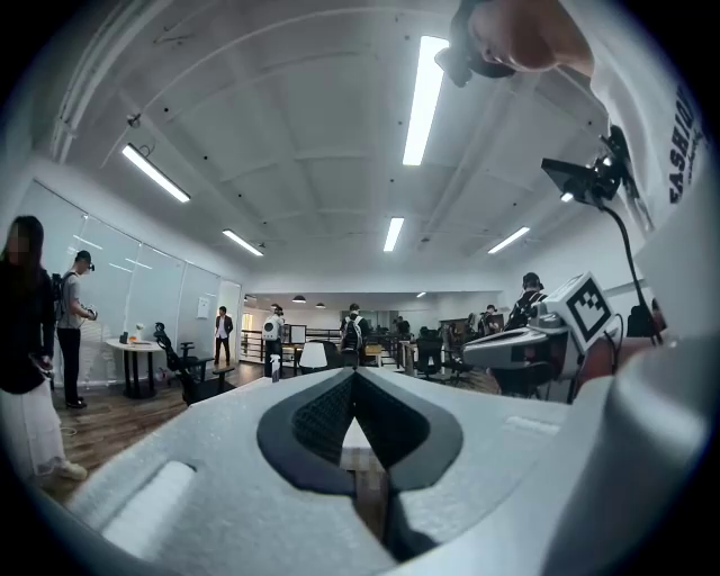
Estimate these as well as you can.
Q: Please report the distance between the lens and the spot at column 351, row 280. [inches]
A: 184.5 in.
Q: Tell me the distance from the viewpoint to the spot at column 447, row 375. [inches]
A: Maybe 126.4 in.
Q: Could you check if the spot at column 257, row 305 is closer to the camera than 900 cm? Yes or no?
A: yes
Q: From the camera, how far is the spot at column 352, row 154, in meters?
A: The depth is 2.331 m.
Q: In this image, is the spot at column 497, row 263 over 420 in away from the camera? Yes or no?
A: no
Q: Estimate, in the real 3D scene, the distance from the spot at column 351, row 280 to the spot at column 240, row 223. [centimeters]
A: Close to 327.1 cm.
